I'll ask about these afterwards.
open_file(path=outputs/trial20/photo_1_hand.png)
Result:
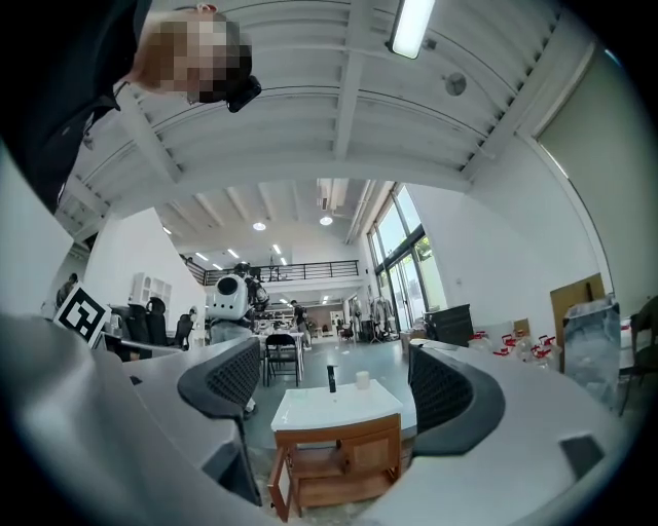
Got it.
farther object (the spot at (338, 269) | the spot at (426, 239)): the spot at (338, 269)
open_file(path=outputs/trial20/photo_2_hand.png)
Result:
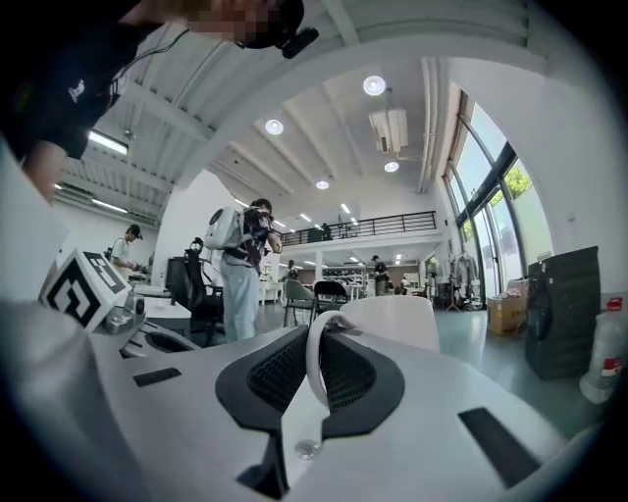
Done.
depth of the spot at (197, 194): 2.77 m
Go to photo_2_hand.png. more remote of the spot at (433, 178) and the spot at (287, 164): the spot at (287, 164)
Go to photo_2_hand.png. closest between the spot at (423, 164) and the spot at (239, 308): the spot at (239, 308)
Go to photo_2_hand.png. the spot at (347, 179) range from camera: 6.44 m
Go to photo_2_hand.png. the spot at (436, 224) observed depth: 4.72 m
